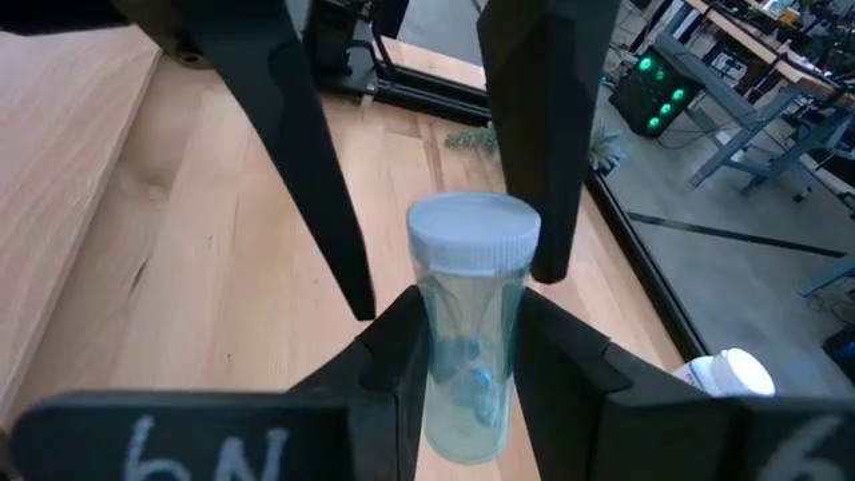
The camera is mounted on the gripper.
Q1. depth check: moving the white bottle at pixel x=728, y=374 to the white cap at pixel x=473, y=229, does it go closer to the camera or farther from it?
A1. closer

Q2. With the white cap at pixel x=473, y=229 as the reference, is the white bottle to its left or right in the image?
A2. right

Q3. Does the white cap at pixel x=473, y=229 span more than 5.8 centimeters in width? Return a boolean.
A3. false

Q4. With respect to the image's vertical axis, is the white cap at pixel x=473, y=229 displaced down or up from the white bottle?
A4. up

